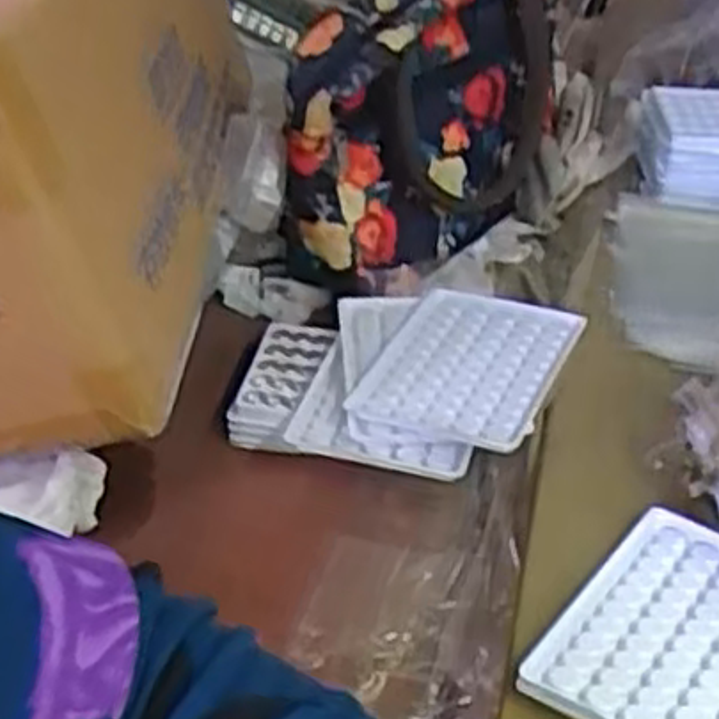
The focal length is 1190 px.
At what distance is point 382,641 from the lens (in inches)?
20.71

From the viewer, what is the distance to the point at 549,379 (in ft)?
2.028

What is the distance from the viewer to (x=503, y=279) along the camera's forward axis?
2.494ft

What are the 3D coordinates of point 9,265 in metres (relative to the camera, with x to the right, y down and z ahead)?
(-0.136, -0.035, 0.481)

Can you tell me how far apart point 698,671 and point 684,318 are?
245 mm

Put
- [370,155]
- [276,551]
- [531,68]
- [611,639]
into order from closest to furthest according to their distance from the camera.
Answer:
[611,639]
[276,551]
[370,155]
[531,68]

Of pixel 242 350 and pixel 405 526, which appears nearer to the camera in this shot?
pixel 405 526

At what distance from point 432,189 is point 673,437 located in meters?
0.236

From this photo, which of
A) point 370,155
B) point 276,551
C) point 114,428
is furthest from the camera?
point 370,155

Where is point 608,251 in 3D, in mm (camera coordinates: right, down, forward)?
(156, -66, 751)

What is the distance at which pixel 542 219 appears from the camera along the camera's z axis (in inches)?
31.03

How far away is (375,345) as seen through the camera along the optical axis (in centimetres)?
66.0

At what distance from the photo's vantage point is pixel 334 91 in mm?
641

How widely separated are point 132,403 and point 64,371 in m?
0.031

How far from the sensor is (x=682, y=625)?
47.3 cm

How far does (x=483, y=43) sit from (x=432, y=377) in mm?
242

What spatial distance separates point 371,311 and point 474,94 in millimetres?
151

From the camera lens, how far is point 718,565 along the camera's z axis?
503 mm

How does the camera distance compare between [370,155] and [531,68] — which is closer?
[370,155]

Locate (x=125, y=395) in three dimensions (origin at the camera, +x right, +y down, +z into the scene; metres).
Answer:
(-0.100, 0.016, 0.517)

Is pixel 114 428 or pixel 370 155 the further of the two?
pixel 370 155

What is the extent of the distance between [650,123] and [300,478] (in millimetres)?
355

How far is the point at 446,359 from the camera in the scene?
25.06 inches
